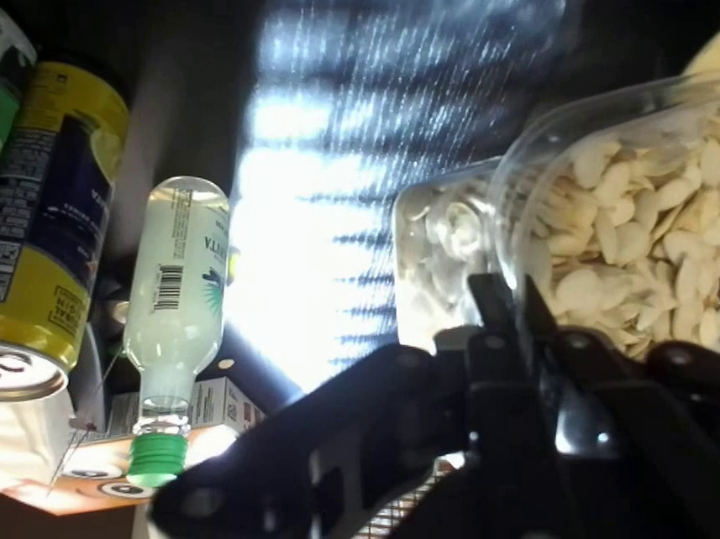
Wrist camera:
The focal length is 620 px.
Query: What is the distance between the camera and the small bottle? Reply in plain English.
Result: It's 313 mm away.
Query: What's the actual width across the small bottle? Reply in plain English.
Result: Probably around 48 mm.
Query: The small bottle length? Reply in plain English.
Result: I'd guess 171 mm.
